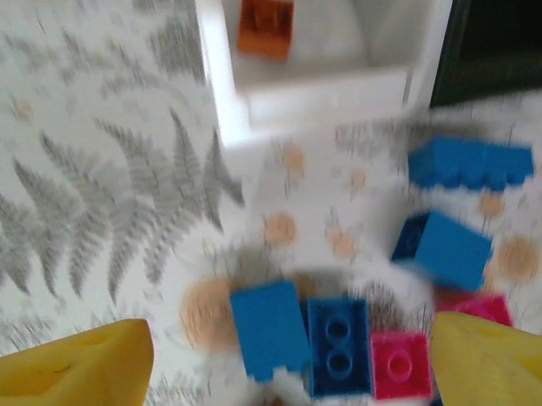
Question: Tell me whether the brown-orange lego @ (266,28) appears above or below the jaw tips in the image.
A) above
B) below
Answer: A) above

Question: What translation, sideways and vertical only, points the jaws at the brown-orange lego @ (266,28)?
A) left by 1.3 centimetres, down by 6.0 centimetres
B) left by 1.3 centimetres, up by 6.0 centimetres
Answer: B) left by 1.3 centimetres, up by 6.0 centimetres

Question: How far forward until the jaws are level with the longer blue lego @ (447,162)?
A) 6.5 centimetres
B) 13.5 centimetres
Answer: B) 13.5 centimetres

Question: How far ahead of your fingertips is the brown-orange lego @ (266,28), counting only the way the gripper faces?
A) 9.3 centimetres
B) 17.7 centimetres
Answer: B) 17.7 centimetres

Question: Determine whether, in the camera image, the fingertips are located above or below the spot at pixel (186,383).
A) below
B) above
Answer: B) above

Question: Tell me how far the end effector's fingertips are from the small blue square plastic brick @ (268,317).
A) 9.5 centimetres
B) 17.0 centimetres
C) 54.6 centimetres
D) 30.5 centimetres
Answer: A) 9.5 centimetres

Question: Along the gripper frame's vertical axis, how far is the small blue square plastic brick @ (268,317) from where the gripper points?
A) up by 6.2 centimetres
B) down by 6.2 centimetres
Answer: B) down by 6.2 centimetres

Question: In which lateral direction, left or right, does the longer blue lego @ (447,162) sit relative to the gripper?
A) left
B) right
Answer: B) right

